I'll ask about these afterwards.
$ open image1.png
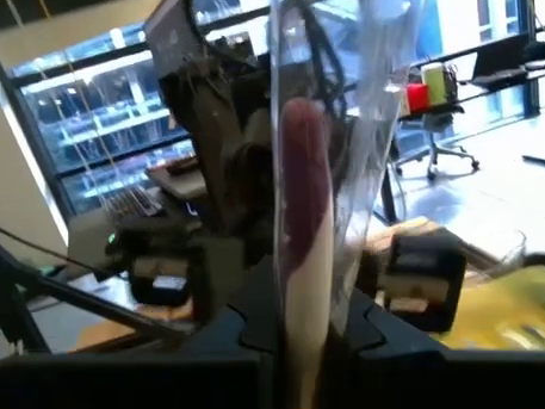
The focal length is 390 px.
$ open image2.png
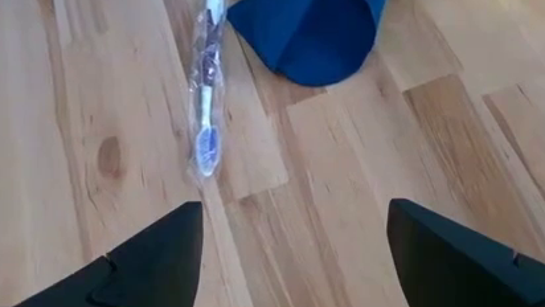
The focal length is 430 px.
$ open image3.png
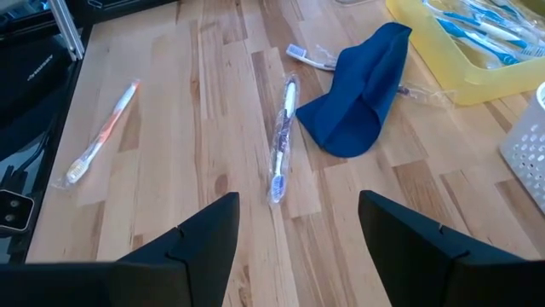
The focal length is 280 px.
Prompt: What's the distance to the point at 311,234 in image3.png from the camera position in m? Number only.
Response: 0.29

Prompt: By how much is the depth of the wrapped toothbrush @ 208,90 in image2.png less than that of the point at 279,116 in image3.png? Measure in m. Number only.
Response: 0.08

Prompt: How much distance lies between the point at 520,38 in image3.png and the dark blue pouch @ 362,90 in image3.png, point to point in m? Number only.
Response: 0.20

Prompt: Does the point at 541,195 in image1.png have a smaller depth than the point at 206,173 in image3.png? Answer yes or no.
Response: No.

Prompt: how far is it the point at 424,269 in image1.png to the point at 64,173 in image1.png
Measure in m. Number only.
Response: 3.75

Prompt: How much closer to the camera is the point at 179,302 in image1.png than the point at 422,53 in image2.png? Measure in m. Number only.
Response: 0.06

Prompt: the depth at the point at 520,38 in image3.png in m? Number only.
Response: 0.34

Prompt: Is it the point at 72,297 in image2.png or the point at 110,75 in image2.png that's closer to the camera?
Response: point at 72,297 in image2.png

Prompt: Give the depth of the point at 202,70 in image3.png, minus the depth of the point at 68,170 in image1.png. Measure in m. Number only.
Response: -2.93

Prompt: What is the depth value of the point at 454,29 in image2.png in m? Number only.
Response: 0.29

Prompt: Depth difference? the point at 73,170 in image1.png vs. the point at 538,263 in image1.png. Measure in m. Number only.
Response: 2.83

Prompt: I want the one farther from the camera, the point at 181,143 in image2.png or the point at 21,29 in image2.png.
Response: point at 21,29 in image2.png

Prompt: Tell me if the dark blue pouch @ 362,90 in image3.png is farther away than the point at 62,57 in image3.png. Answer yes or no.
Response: No.

